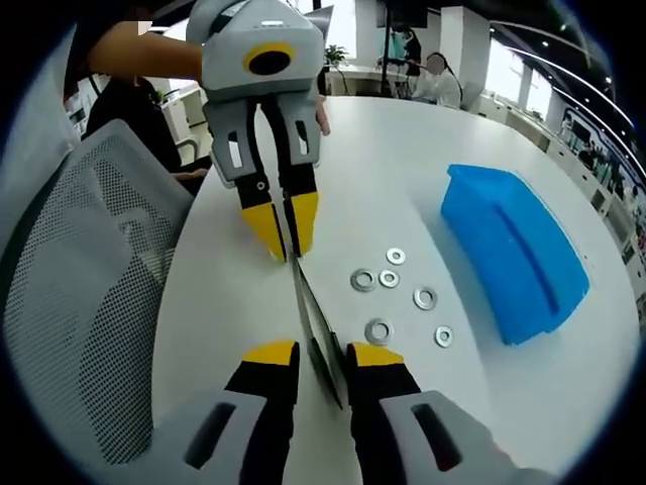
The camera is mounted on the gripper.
Prompt: Say which is more distant from the camera: the point at (224, 314) or the point at (441, 151).
Response: The point at (441, 151).

Prompt: farther from camera: the point at (182, 148) than the point at (211, 334)?
Response: Yep.

Prompt: Please tell me the depth of the point at (497, 154) as seen from the camera. I need it in mm.
Response: 330 mm.

